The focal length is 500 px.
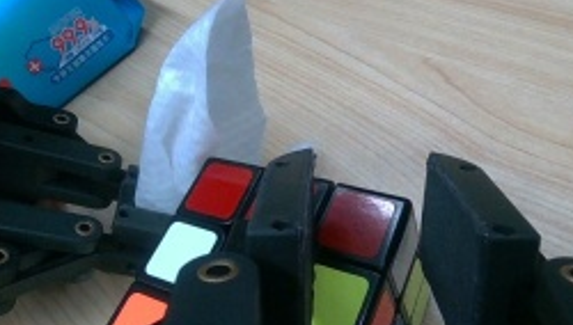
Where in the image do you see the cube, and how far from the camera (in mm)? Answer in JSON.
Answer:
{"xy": [340, 300], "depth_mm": 86}

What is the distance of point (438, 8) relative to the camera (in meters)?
0.23

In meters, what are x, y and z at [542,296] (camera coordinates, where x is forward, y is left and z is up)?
(0.066, -0.035, -0.018)

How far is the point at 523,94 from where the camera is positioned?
181 mm

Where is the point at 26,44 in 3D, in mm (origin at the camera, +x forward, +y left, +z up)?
(237, 119, 54)

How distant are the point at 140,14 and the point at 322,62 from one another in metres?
0.11

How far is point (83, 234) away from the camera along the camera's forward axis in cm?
13.8

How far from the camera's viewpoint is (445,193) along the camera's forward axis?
0.284 ft

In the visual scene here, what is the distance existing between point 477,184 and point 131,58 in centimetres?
23.3

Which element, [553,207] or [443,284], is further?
[553,207]

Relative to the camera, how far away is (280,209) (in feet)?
0.26

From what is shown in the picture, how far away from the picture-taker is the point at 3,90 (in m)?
0.16

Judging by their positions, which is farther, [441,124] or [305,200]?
[441,124]

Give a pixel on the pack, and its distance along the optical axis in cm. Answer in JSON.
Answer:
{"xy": [24, 3], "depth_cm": 23.1}

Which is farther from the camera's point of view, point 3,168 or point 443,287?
point 3,168

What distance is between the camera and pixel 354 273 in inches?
3.53

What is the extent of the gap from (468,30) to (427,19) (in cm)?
2.1

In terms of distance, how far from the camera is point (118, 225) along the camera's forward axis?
14.3cm
